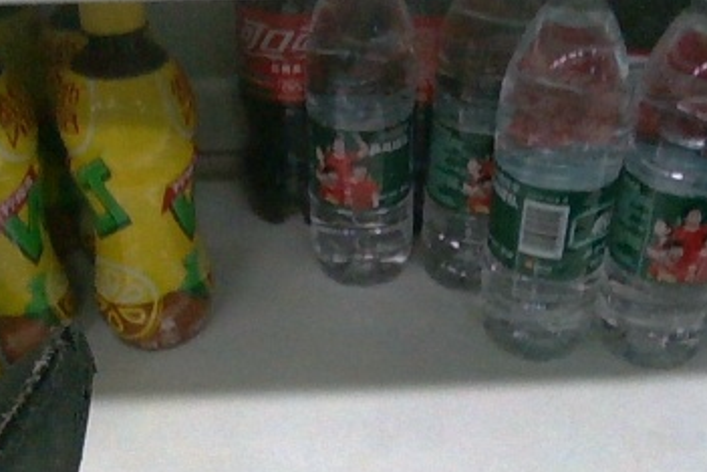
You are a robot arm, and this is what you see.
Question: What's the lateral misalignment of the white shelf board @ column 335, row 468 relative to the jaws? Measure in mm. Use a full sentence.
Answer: Lining my fingers up with the white shelf board @ column 335, row 468 takes a sideways move of 13 mm left.

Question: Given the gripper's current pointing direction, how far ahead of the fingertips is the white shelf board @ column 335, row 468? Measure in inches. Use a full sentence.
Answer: The fingertips would come level with the white shelf board @ column 335, row 468 after a forward move of 7.5 in.

